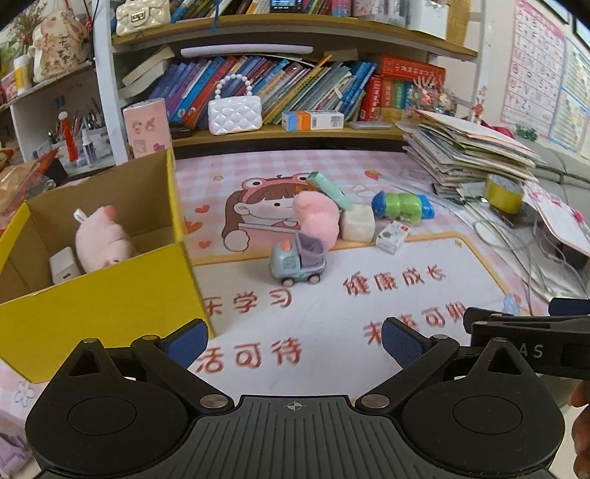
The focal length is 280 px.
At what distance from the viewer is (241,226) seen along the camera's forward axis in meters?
0.395

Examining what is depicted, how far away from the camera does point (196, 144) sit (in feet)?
2.041

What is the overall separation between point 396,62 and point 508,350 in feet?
2.654

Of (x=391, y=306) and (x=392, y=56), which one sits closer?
(x=391, y=306)

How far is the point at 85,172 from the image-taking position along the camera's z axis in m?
0.605

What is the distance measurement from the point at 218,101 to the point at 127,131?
221 mm

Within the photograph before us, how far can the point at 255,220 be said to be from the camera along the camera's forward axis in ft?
1.334

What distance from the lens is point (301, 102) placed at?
63.7cm

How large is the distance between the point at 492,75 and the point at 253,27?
1.011 meters

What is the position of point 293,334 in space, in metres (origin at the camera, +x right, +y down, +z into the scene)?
(-0.003, 0.079, 0.263)

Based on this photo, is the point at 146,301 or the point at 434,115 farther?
the point at 434,115

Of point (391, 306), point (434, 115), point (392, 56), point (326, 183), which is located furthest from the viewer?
point (392, 56)

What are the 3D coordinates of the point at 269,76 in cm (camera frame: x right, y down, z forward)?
(-6.6, -44.0, 57.8)

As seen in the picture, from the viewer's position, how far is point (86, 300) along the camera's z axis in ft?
0.527

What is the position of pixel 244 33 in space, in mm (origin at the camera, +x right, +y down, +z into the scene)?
(-130, -553, 515)

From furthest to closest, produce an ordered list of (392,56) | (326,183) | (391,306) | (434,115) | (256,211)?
1. (392,56)
2. (434,115)
3. (256,211)
4. (326,183)
5. (391,306)

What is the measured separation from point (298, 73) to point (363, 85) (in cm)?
17.6

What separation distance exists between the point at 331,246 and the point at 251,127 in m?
0.422

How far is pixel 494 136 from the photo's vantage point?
0.465 m

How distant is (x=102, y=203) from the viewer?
313 millimetres

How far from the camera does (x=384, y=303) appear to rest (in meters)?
0.294

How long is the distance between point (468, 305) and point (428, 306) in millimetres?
59

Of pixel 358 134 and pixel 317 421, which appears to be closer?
pixel 317 421
